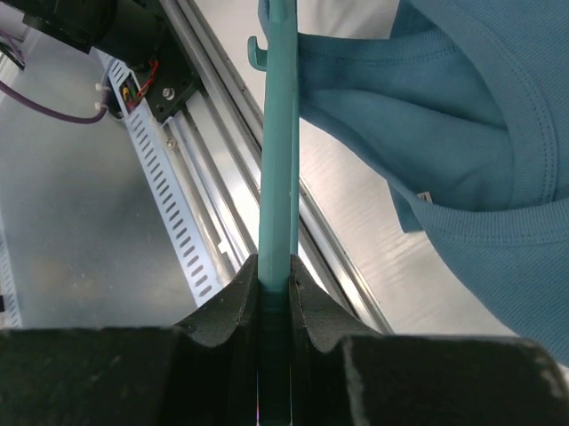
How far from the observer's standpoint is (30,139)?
575mm

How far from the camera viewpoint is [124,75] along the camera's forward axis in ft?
1.430

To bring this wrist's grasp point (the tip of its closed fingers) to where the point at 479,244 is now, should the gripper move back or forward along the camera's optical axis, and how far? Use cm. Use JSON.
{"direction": "forward", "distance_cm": 3.5}

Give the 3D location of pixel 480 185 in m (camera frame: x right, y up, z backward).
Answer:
(0.115, 0.018, -0.203)

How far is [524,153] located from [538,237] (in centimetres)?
4.6

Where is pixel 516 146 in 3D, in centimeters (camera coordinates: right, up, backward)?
(12.5, 3.8, -18.7)

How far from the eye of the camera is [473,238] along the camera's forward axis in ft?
0.608

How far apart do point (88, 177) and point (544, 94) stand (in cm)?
48.9

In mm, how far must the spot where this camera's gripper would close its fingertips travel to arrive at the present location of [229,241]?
178

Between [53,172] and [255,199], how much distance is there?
0.384 meters

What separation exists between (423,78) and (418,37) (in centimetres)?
2.5

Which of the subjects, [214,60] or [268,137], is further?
[214,60]

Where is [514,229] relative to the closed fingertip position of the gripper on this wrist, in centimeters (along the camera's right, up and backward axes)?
(12.1, 1.3, -2.6)

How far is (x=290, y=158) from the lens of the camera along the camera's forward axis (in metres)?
0.122

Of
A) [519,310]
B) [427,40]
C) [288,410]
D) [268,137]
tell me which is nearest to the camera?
[288,410]

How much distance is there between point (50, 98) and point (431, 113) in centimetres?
58.3

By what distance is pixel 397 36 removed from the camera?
0.763 ft

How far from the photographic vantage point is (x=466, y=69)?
0.674 ft

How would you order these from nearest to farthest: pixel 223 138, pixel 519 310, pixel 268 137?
pixel 268 137
pixel 519 310
pixel 223 138

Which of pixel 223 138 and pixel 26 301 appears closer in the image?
pixel 223 138

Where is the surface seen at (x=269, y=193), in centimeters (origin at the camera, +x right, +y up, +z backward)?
(-0.5, 0.7, -11.8)

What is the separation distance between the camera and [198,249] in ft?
1.116

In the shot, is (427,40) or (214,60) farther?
(214,60)

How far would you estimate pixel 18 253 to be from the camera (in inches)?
22.01

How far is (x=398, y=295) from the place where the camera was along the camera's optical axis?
239 millimetres

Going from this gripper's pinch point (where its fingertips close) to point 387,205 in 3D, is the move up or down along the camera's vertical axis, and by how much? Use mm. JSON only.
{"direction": "up", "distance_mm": 28}

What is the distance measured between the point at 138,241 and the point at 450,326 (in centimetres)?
32.2
